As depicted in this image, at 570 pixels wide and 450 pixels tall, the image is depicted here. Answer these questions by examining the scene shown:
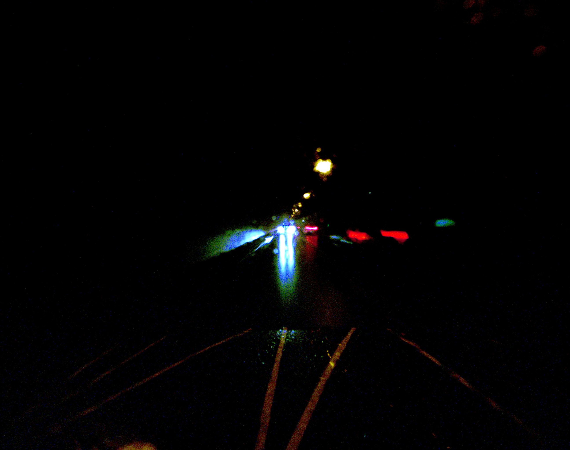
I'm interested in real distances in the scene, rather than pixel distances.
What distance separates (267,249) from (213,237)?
223 inches

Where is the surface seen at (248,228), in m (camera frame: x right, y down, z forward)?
(-3.31, 0.13, 17.66)

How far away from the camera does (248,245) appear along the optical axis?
15752 millimetres

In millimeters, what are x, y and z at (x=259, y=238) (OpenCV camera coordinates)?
(-3051, 1228, 22853)

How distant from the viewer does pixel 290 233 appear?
37664 mm

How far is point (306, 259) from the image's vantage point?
9.64 m

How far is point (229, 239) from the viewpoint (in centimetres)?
1153

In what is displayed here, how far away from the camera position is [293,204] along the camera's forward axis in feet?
114

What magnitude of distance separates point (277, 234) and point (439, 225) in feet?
84.0

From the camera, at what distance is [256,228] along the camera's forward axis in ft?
72.1

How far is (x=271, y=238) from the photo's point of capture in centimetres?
2482

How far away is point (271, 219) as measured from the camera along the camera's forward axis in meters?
41.9

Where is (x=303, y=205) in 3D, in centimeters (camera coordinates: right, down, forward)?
(315, -403, 3634)

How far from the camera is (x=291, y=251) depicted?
12.1 metres

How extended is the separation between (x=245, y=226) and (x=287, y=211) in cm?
3603
